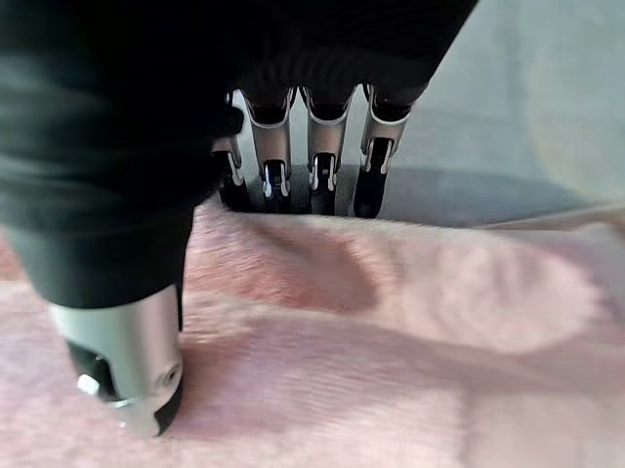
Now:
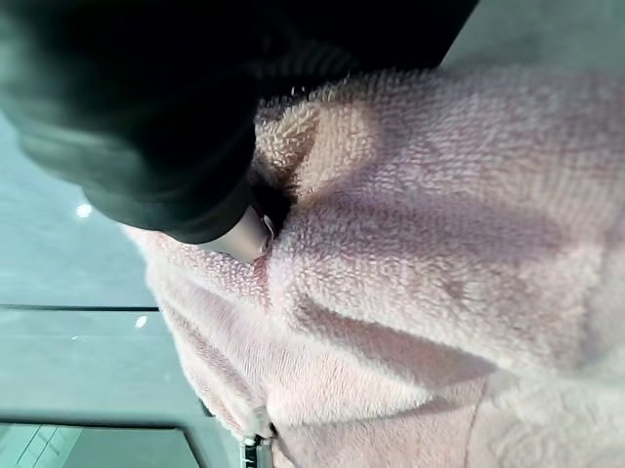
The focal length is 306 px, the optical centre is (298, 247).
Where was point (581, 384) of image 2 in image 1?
out of view
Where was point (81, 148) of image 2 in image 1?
moved
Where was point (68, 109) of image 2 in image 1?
on the gripper
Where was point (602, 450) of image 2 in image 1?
out of view
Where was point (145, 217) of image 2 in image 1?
on the gripper
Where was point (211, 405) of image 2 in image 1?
out of view
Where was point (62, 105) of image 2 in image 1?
on the gripper
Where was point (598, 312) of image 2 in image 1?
out of view
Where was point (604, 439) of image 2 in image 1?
out of view
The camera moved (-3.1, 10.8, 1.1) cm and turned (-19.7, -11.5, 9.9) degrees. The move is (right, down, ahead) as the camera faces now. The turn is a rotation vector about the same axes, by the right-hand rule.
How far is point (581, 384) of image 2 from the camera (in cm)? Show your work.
Match in image 1: out of view, so can't triangulate
Depth by eye ≈ 14.3 cm
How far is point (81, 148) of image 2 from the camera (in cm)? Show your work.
Match in image 1: it moved, so can't triangulate
Depth by eye ≈ 5.4 cm
